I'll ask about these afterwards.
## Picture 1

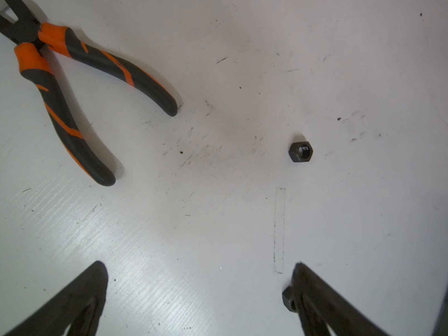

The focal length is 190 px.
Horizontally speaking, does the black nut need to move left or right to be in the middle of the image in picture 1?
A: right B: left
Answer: B
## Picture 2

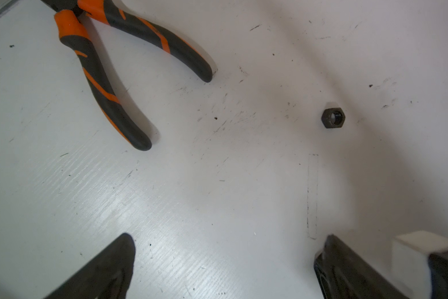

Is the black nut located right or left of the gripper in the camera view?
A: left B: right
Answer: B
